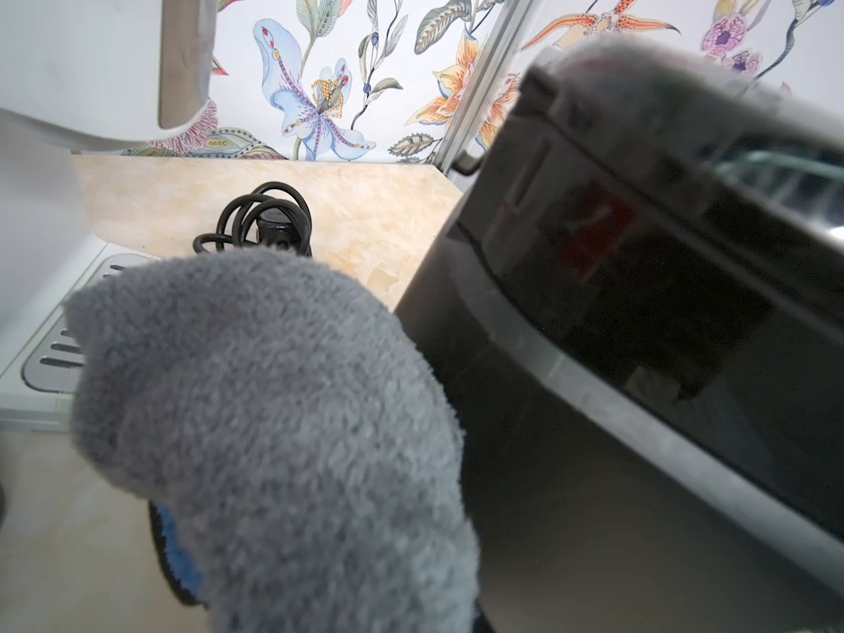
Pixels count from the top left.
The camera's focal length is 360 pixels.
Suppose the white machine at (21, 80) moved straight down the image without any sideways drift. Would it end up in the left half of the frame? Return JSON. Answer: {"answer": "yes"}
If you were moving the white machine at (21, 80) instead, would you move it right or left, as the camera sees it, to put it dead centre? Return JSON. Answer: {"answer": "right"}
